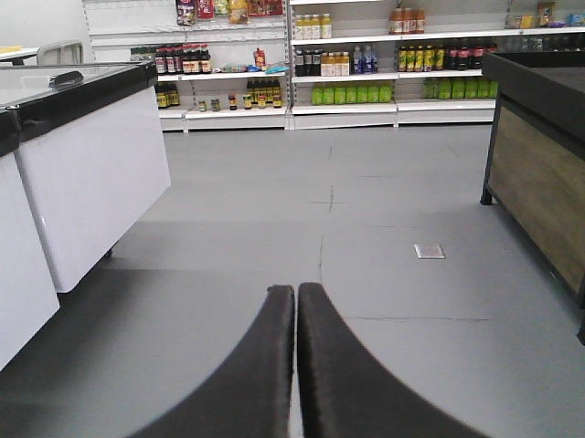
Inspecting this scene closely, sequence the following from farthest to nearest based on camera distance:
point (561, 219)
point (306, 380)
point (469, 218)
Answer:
point (469, 218), point (561, 219), point (306, 380)

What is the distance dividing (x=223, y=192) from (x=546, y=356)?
185.9cm

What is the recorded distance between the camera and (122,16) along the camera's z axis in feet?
13.537

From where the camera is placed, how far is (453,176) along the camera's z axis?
9.134 feet

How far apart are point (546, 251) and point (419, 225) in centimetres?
62.1

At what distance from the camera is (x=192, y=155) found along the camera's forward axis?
343.3cm

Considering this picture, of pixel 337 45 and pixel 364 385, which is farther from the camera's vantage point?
pixel 337 45

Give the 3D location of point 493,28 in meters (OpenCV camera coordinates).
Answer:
(1.707, -1.492, 3.852)

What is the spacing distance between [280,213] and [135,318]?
3.248ft

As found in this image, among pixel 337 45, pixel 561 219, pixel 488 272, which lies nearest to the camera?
pixel 561 219

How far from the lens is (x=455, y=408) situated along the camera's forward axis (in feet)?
4.051

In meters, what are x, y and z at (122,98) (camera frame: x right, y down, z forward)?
(-0.561, -0.357, 1.520)

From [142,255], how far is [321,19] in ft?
8.377

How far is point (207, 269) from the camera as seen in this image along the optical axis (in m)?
1.935

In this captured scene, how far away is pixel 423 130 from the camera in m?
3.730

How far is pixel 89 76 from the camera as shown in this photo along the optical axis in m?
1.489

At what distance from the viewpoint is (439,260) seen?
1.910 meters

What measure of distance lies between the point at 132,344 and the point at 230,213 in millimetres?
1020

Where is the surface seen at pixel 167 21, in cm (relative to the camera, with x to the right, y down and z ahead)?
(-111.1, -165.6, 410.4)

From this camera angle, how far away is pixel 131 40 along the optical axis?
13.677ft

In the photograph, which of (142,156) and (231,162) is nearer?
(142,156)

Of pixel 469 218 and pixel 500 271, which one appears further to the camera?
pixel 469 218

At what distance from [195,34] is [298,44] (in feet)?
3.269
